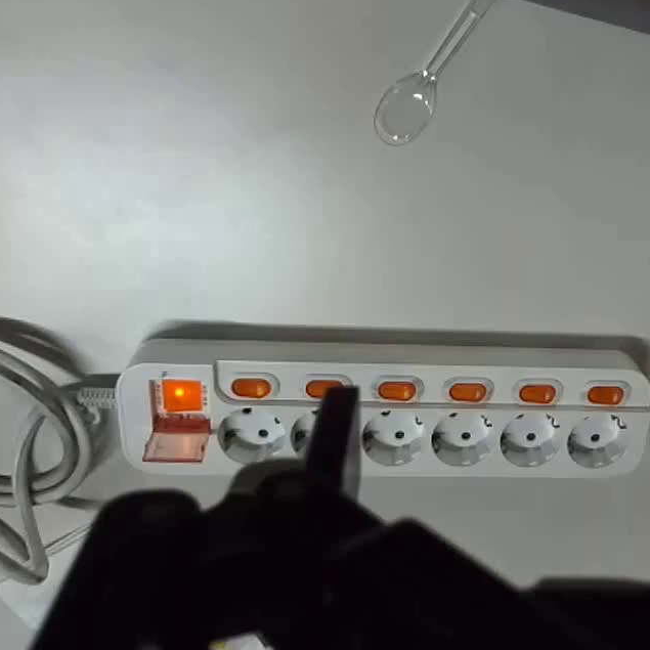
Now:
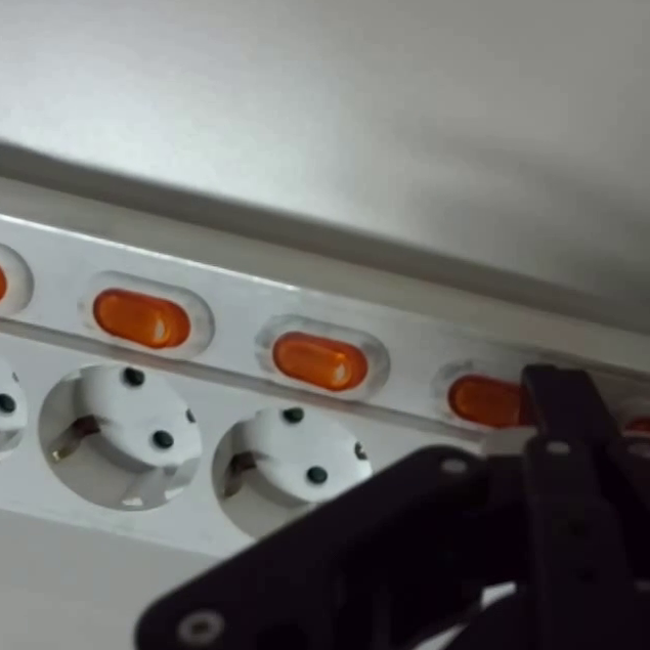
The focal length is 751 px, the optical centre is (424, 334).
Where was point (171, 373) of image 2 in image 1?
hidden
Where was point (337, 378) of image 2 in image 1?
[405, 395]
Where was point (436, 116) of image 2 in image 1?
[420, 278]
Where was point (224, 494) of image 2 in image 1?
[366, 450]
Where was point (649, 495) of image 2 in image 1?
on the gripper
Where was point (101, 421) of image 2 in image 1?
[305, 431]
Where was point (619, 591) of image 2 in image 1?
on the gripper
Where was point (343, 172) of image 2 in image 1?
[385, 307]
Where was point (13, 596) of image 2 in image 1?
hidden
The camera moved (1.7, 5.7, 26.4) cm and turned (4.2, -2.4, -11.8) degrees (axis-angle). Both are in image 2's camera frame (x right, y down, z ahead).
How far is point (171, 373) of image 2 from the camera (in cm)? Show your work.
Same point in image 1: hidden, so can't triangulate
Depth by eye ≈ 17.4 cm
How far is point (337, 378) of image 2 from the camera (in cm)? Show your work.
Same point in image 1: (405, 395)
Lens distortion: small
With the camera's turn undone = (405, 395) rotated by (-4.2, 2.4, 11.8) degrees = (418, 448)
Disparity in x = 418 − 337 = 81 px
Pixels from centre = 418 − 424 = -6 px
Depth = (focal length × move right − pixels from centre × move ahead) ÷ disparity = (751 × 1.7 − (-6) × 26.4) ÷ 81 = (1276.7 − (-158.4)) ÷ 81 = 1435.1 ÷ 81 = 17.7 cm
